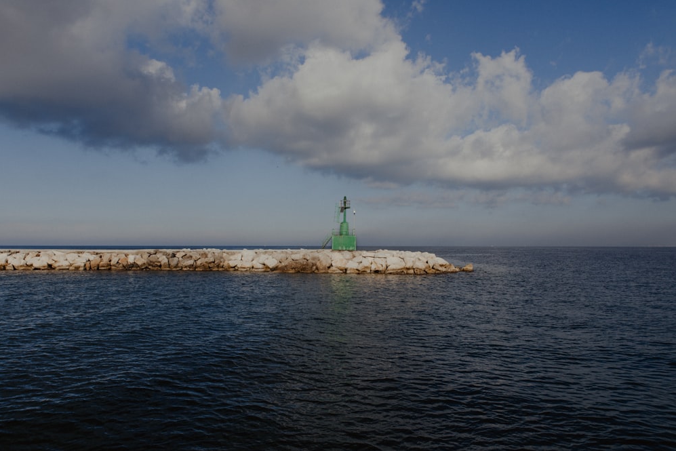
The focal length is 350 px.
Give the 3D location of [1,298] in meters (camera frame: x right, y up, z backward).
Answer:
(-27.22, -5.91, -28.20)

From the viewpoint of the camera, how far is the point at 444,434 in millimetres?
9509

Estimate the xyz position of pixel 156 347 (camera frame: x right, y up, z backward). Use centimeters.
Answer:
(-850, -576, -1639)

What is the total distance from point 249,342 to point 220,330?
314 centimetres

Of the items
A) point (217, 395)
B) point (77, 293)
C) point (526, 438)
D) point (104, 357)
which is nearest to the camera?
point (526, 438)

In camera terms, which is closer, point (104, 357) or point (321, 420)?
point (321, 420)

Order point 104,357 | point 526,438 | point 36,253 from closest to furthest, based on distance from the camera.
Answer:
point 526,438, point 104,357, point 36,253

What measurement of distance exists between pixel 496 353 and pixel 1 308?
31751mm

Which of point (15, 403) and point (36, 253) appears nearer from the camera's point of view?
point (15, 403)

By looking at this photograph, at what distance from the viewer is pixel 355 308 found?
2563 centimetres

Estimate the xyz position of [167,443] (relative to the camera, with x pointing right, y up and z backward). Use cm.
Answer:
(-433, -555, -887)

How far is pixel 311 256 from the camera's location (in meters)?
49.6

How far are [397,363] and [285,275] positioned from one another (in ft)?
106

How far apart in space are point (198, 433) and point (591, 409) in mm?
11944

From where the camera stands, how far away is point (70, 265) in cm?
4996

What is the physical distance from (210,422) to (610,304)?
33.3 meters

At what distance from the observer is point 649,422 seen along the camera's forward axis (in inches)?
409

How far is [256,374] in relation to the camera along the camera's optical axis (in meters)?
13.4

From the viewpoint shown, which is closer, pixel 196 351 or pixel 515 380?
pixel 515 380

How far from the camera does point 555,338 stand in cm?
1931

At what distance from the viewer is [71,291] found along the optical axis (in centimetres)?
3170

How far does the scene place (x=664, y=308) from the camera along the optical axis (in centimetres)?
2803

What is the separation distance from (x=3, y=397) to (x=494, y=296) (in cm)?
3396
